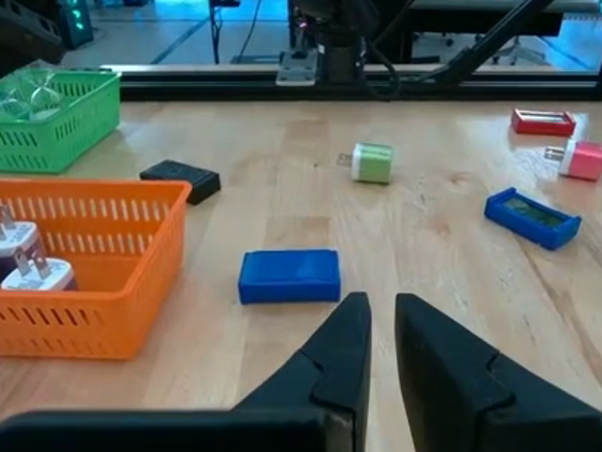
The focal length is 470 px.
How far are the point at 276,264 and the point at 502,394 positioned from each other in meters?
0.242

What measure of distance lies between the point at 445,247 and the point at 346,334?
27.0 cm

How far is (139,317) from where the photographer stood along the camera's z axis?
0.820ft

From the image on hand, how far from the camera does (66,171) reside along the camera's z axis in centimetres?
45.5

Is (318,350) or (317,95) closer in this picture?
(318,350)

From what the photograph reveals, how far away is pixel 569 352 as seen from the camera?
0.811 ft

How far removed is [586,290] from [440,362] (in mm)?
270

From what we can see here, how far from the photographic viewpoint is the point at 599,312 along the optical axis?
270 millimetres

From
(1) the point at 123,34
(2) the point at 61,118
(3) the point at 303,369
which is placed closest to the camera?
(3) the point at 303,369

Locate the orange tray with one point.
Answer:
(85, 287)

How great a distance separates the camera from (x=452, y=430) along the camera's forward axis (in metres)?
0.067

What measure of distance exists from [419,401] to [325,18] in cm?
56.4

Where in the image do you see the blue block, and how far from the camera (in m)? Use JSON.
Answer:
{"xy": [289, 276], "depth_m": 0.289}

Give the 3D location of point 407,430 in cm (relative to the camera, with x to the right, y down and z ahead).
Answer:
(5.0, 9.5, 21.5)

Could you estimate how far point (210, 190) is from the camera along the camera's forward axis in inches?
15.94

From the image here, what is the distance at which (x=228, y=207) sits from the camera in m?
0.392

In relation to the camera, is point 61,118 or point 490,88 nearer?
point 61,118

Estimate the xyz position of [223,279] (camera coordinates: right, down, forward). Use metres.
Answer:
(-0.050, 0.035, 0.315)

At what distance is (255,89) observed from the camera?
61.0 centimetres
